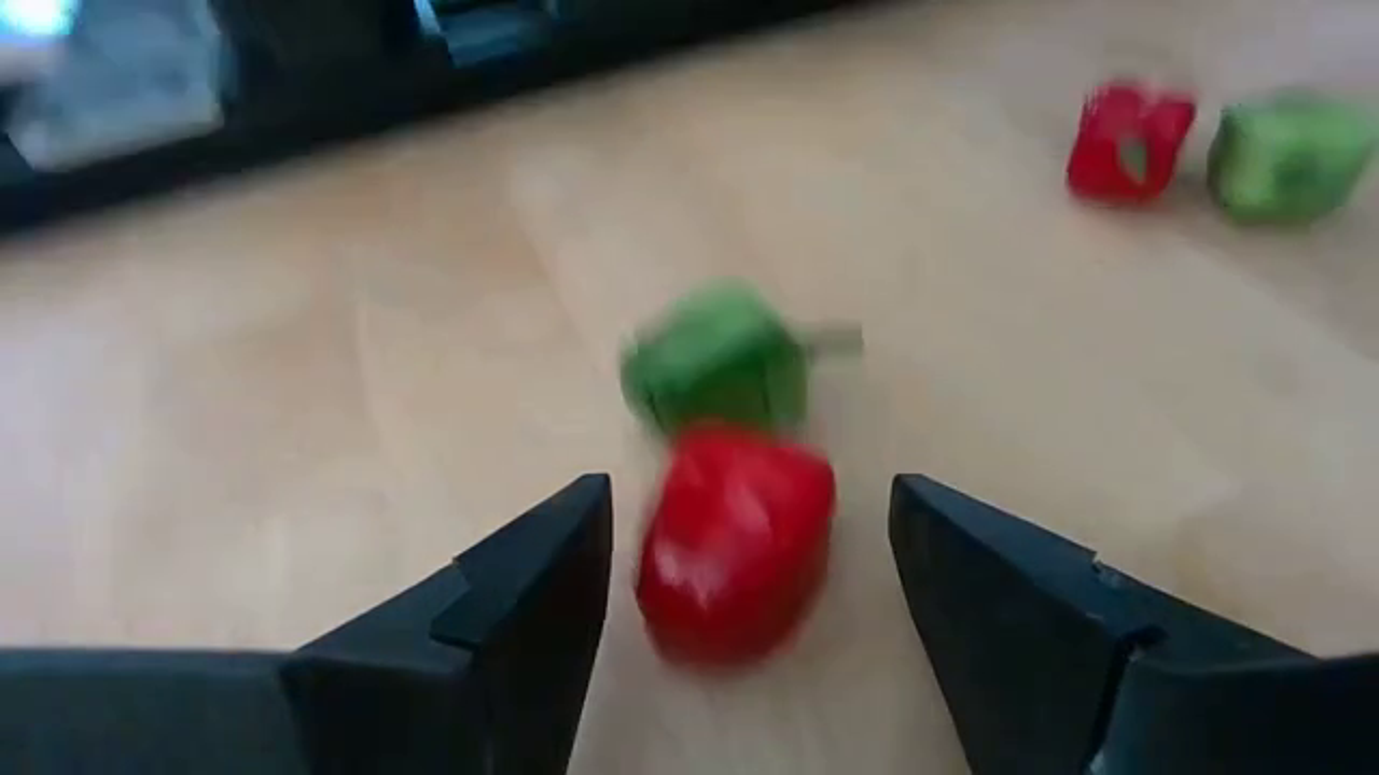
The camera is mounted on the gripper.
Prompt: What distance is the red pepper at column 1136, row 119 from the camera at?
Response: about 16.4cm

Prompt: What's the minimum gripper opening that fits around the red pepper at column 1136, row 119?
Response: about 2.2cm

